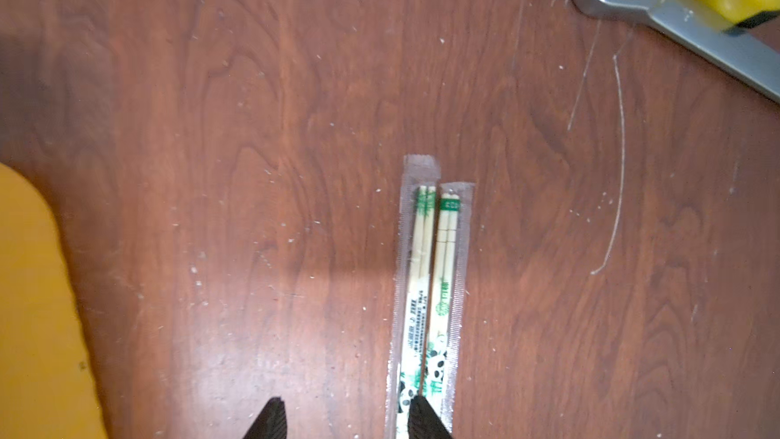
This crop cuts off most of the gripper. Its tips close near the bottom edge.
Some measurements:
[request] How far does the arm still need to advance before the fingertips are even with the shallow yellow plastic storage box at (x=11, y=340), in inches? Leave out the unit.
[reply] 1.2
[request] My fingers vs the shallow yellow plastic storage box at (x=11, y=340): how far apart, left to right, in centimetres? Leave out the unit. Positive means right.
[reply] -14.3
